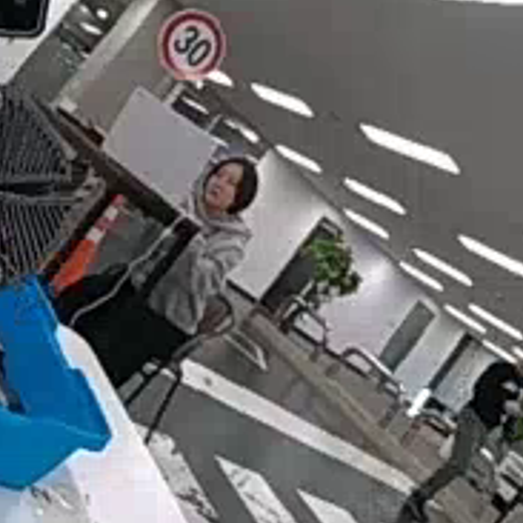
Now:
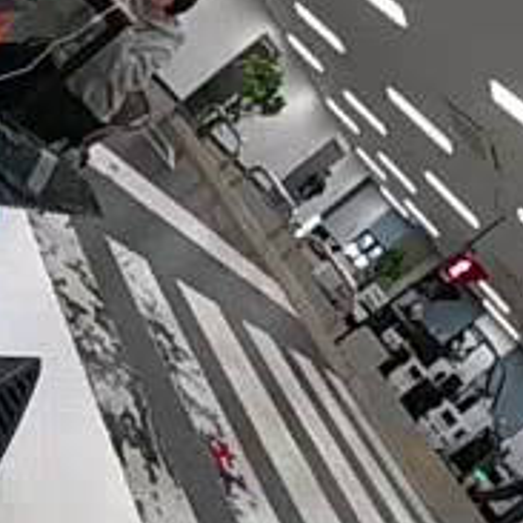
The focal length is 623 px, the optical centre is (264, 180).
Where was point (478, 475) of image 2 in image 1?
out of view
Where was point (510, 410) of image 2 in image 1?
out of view
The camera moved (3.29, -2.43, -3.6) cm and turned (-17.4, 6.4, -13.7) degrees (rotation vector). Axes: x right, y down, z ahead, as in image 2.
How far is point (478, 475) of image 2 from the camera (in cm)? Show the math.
In image 1: out of view, so can't triangulate
Estimated depth ≈ 846.4 cm
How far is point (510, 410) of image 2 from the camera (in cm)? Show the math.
In image 1: out of view, so can't triangulate
Estimated depth ≈ 1045.9 cm
